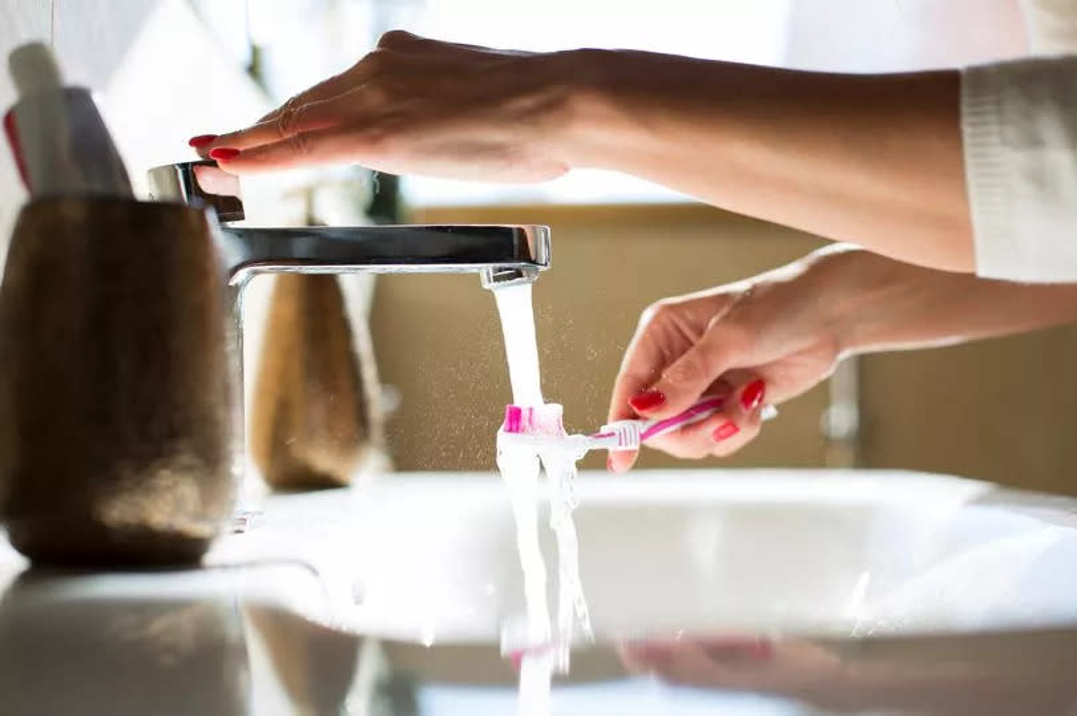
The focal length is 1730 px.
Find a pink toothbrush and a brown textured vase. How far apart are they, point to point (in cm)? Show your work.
Pink toothbrush: at (606, 436), depth: about 84.6 cm
Brown textured vase: at (311, 388), depth: about 96.3 cm
Offset in the image plane: about 16.1 cm
Depth offset = 96.3 - 84.6 = 11.7 cm
Straight-line distance = sqrt(offset in the image plane^2 + depth offset^2) = sqrt(16.1^2 + 11.7^2) = 19.9 cm
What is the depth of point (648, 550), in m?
0.953
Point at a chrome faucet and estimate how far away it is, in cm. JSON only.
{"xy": [353, 241], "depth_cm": 75.9}
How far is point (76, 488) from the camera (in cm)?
67.5
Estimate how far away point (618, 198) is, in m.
1.211
